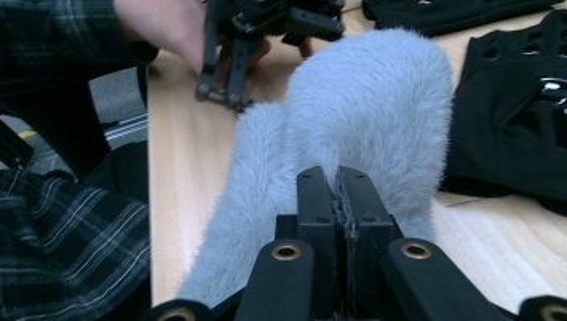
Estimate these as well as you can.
Pixel (11, 265) or pixel (527, 8): which one is nearer the camera? Pixel (11, 265).
Pixel (385, 114) or the plaid sleeve located at (51, 243): which one is nearer the camera? Pixel (385, 114).
Pixel (157, 40) or pixel (543, 110): which one is nearer the camera? Pixel (543, 110).
Pixel (257, 82) or pixel (390, 181): which one is nearer the camera? Pixel (390, 181).
what is distance between the plaid sleeve located at (51, 243) and pixel (390, 181)
Give it in mm. It's about 312 millimetres.
how far is pixel (527, 8) from pixel (257, 82) in real life
Give it in mm. About 269 millimetres.
How far is pixel (385, 114) from pixel (543, 110)? Give it in mm. Around 178 millimetres, point to point.
